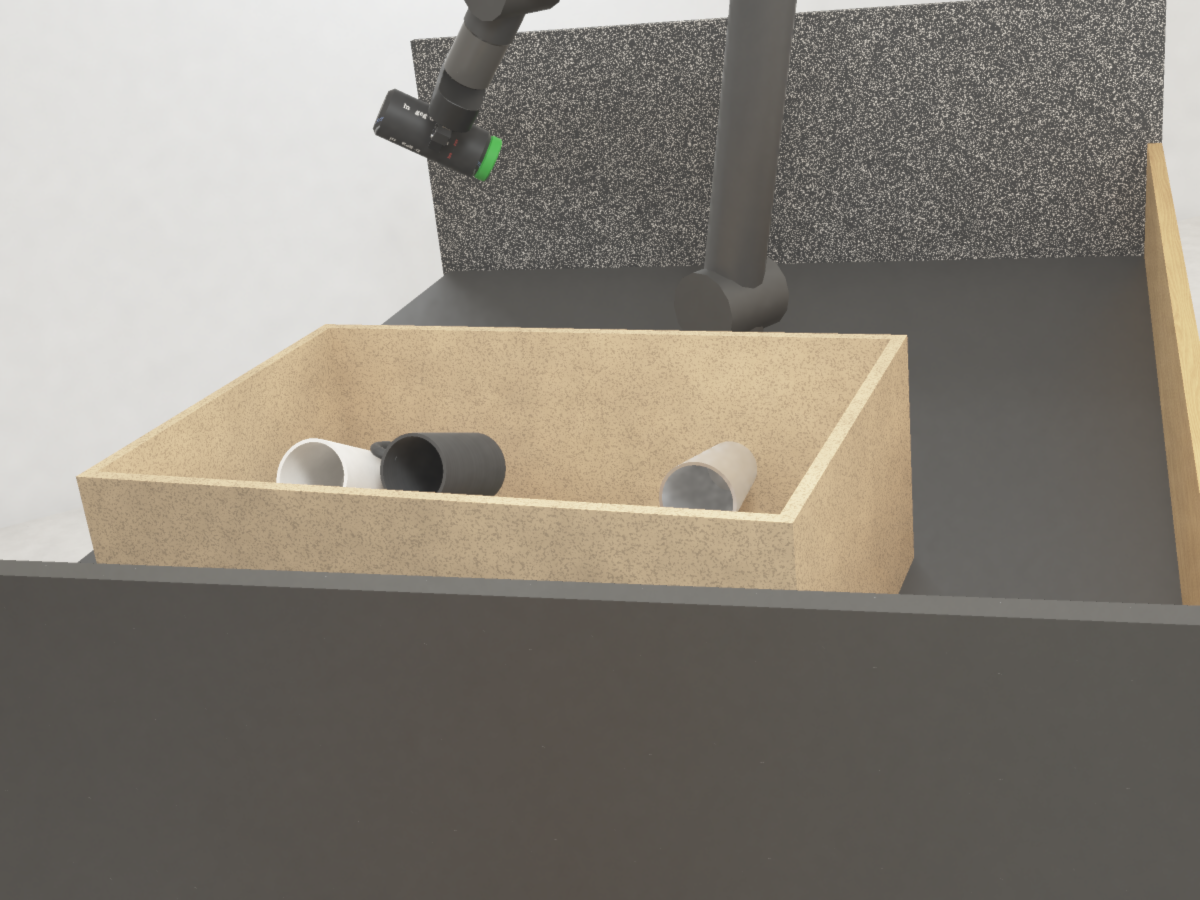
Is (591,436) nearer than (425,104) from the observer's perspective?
Yes

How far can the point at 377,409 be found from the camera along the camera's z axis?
1627 mm

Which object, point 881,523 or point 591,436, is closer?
point 881,523

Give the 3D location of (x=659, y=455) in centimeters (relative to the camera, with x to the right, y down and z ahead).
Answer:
(5.8, 0.5, 152.7)

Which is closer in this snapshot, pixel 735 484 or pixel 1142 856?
pixel 1142 856

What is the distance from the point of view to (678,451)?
1.518 meters

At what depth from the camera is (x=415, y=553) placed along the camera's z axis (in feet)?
3.896

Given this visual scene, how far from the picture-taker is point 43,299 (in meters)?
3.630

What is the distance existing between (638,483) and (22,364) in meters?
2.524

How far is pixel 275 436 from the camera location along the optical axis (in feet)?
5.014

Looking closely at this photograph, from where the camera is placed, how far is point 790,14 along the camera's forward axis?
151.1 centimetres

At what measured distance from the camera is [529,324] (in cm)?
231.0

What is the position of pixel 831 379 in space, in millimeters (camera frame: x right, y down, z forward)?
(210, -64, 1432)

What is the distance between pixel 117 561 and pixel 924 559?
2.377 ft

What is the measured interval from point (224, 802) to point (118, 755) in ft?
0.243

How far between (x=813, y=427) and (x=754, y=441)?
60 mm

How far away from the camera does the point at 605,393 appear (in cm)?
152.3
